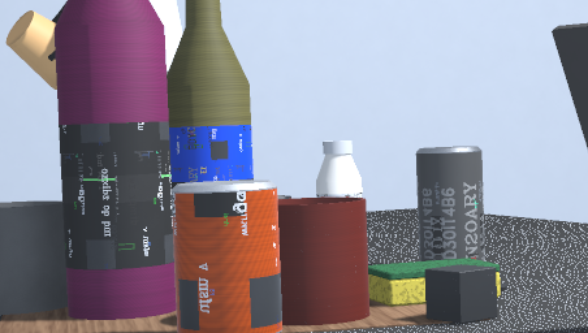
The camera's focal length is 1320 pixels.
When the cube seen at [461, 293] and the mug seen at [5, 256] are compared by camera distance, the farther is the mug.
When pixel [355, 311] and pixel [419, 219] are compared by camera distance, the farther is pixel [419, 219].
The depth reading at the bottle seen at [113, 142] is 104 cm.
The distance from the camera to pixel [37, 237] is 111 cm.
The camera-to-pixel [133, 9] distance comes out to 105 cm.
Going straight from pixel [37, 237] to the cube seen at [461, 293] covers 37 cm.
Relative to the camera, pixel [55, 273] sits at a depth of 112 cm.
